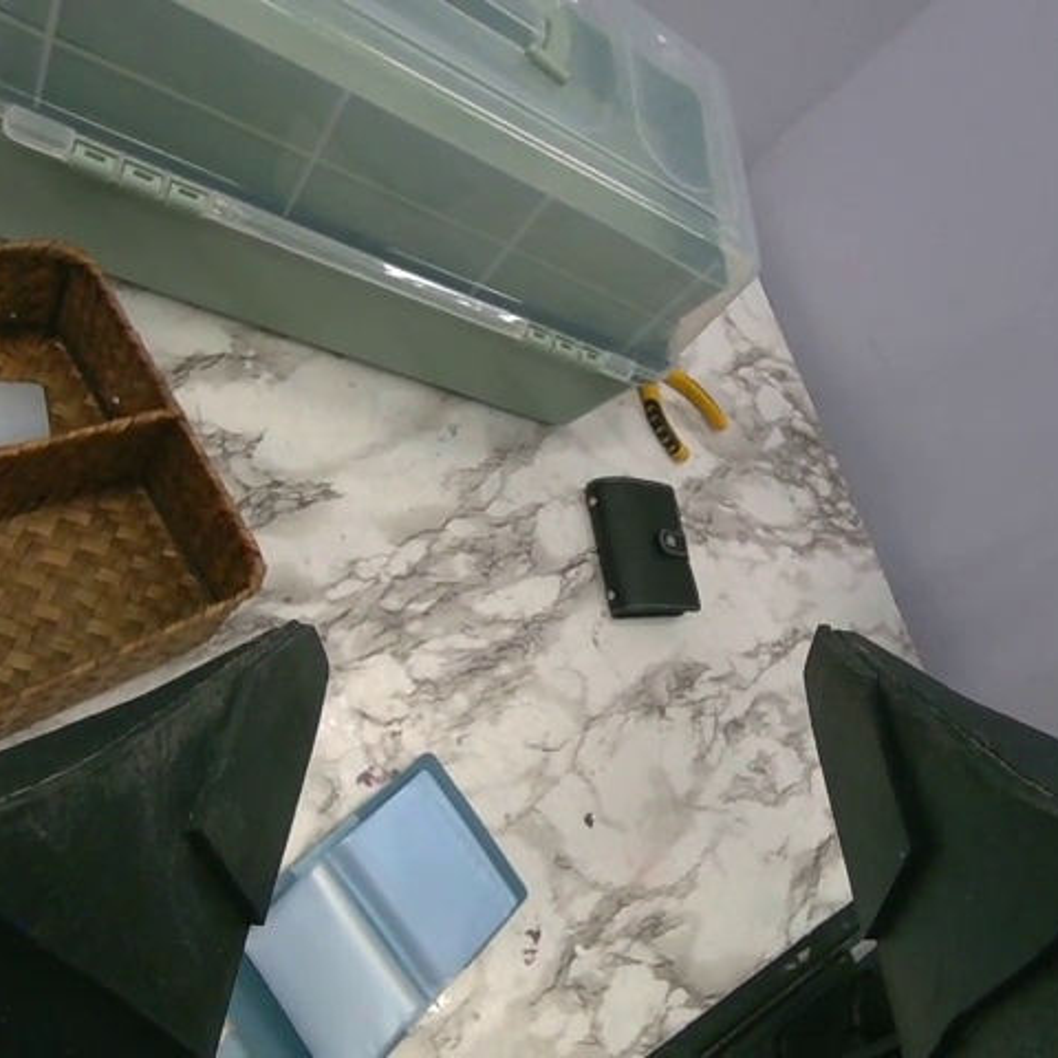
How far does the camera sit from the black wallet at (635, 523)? approximately 0.644 metres
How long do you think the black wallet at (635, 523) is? approximately 0.106 metres
